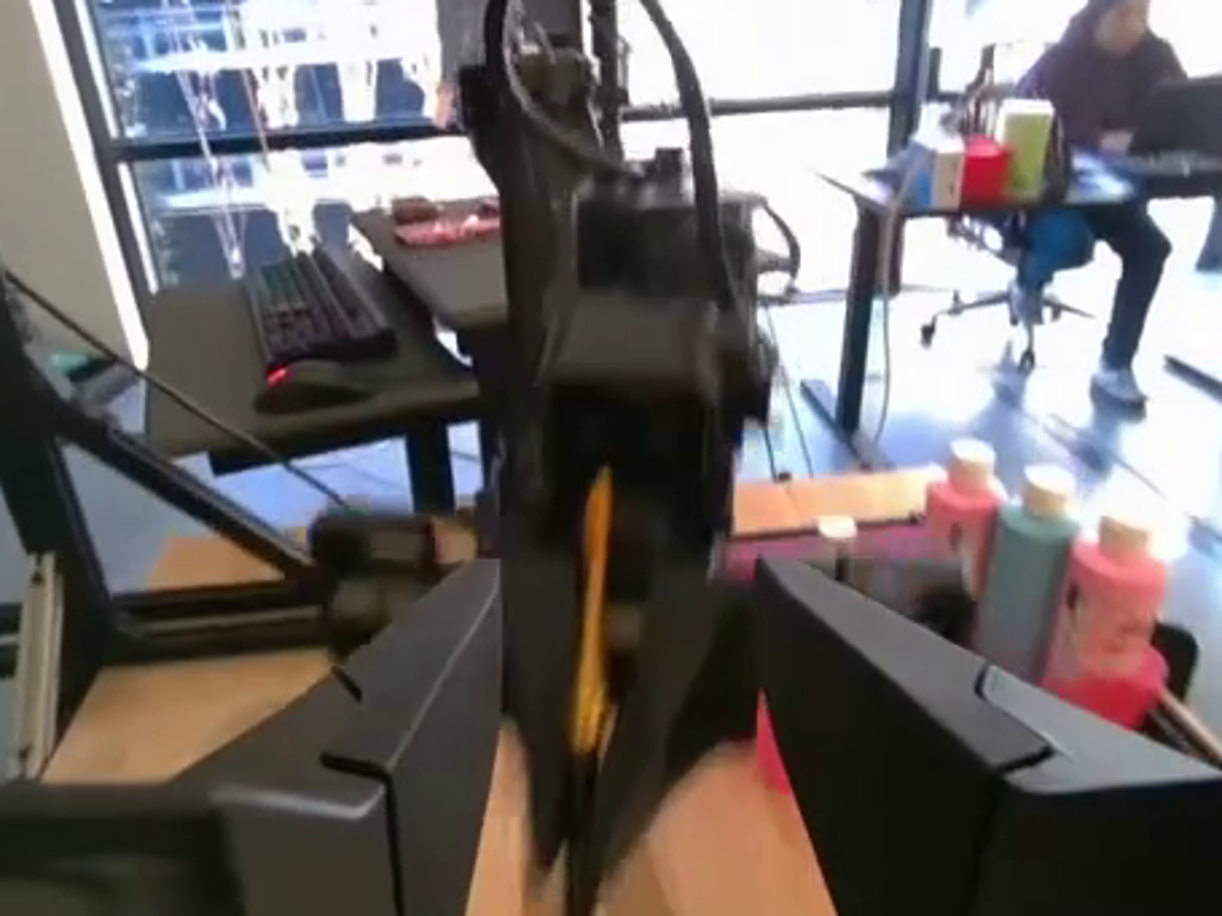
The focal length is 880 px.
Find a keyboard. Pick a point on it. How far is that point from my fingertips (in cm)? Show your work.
Where the fingertips would meet: pixel (644, 589), depth ≈ 10.9 cm
Keyboard: pixel (318, 318), depth ≈ 108.4 cm
Forward = object depth - fingertip depth = 108.4 - 10.9 = 97.5 cm
Right of the fingertips ≈ -31.1 cm
Down from the fingertips ≈ -17.1 cm
Straight-line distance = √(forward² + right² + down²) = √(97.5² + (-31.1)² + (-17.1)²) = 103.8 cm
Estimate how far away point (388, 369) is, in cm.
98.7
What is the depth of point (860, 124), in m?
3.448
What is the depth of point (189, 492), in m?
0.611
